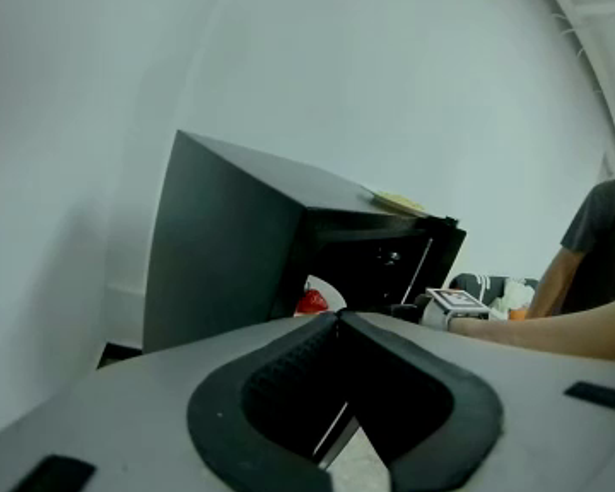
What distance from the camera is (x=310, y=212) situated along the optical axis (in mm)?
192

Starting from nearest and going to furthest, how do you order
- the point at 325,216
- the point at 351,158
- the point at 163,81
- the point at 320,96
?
the point at 325,216 < the point at 163,81 < the point at 320,96 < the point at 351,158

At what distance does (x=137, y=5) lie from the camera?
51.4 centimetres

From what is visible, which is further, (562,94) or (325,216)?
(562,94)

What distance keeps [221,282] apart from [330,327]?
0.198 meters

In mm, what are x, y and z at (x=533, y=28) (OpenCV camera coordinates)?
(1447, -1314, 893)

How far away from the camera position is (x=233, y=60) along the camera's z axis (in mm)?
690

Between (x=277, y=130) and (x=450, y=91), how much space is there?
2.775 ft

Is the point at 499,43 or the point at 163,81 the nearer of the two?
the point at 163,81

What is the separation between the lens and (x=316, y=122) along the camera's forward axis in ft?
2.829

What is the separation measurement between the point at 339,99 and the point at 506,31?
118.0 cm

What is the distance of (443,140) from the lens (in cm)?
105.4

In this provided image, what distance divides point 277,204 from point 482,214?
5.203ft

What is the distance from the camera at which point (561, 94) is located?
3.880 feet

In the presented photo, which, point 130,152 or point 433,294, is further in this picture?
point 130,152

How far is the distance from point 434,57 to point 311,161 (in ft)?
2.459

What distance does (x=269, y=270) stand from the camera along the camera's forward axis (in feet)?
0.721

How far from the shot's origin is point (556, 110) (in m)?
1.225

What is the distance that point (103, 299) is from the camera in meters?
0.900

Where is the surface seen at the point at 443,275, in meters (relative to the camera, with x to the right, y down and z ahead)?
(0.266, 0.068, 0.479)

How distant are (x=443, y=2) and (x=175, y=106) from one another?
1.238 meters

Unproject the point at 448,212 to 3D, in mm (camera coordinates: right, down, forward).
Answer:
(752, -156, 1254)

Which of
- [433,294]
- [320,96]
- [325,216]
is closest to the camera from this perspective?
[325,216]
